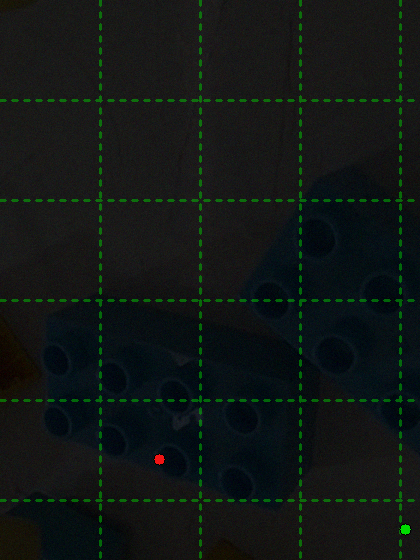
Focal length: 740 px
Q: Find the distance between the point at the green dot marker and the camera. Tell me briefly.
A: Somewhere near 16.8 cm.
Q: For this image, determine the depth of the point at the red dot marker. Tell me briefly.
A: 16.7 cm.
